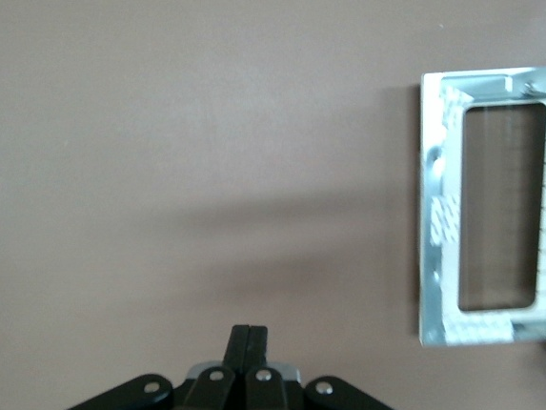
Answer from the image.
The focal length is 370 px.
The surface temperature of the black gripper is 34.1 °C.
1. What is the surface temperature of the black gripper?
34.1 °C
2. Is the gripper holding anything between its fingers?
No, it's empty.
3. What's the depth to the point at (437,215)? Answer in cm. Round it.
38
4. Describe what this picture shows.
A black gripper reaches in from the bottom edge over a plain grey-brown surface, with a shiny pale blue and silver rectangular object with a dark middle at the right.
